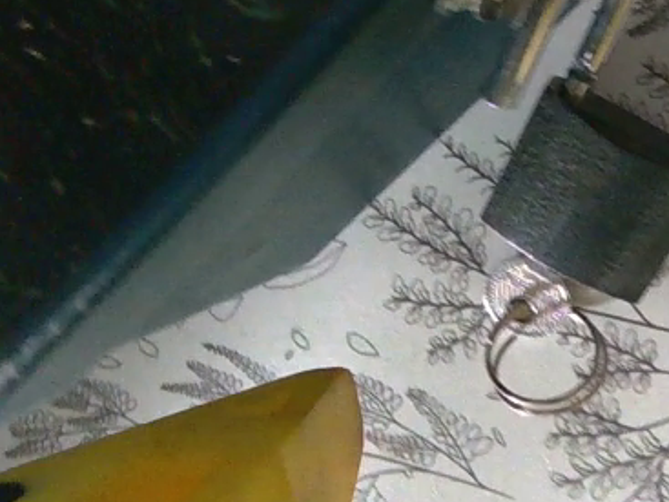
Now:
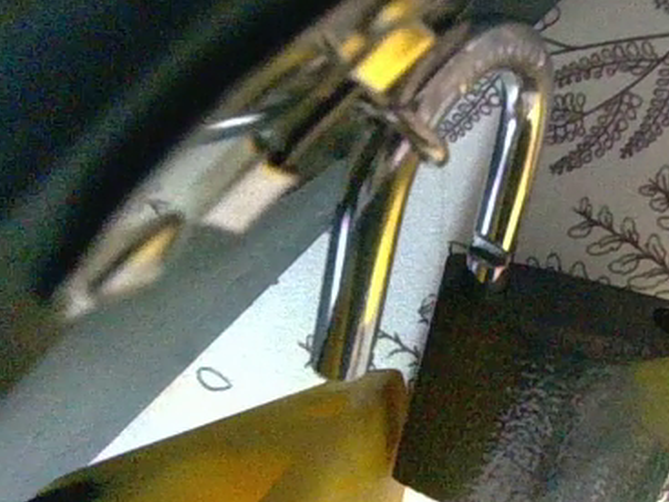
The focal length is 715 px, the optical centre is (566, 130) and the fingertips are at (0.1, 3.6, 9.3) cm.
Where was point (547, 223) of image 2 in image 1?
[621, 71]
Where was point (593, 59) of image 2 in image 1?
out of view
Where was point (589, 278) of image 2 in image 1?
[646, 114]
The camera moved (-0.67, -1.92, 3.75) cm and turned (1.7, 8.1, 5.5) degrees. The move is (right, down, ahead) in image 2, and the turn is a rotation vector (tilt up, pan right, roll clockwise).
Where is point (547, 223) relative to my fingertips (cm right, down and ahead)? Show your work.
In image 1: (621, 71)
Lens distortion: small
Corrected for the turn = (621, 71) rotated by (-1.7, -8.1, -5.5) degrees = (515, 92)
Disparity in y = 92 - 223 = -131 px
Pixels from centre = 92 - 130 = -38 px
Depth = (focal length · move down - pixels from centre · move ahead) / disparity = (715 · (-1.92) - (-38) · 3.75) / (-131) = (-1372.8 - (-142.5)) / (-131) = -1230.3 / (-131) = 9.4 cm
Right of the camera = (x - centre x) · depth / focal length = (547 - 566) · 9.4 / 715 = -0.2 cm
Down from the camera = (y - centre y) · depth / focal length = (223 - 130) · 9.4 / 715 = 1.2 cm
From the fingertips = (right, down, depth) - fingertips = (-0.2, 1.2, 9.4) - (0.1, 3.6, 9.3) = (-0.3, -2.4, 0.1) cm
Would the fingertips close on that exact spot? no
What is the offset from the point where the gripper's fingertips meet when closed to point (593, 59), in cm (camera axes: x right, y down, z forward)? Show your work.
In image 1: out of view, so can't triangulate
Depth by eye ≈ 9.4 cm
Right of the camera = (x - centre x) · depth / focal length = (593 - 566) · 9.4 / 715 = 0.4 cm
Down from the camera = (y - centre y) · depth / focal length = (59 - 130) · 9.4 / 715 = -0.9 cm
From the fingertips = (right, down, depth) - fingertips = (0.4, -0.9, 9.4) - (0.1, 3.6, 9.3) = (0.3, -4.5, 0.1) cm
Would the fingertips close on that exact spot? no
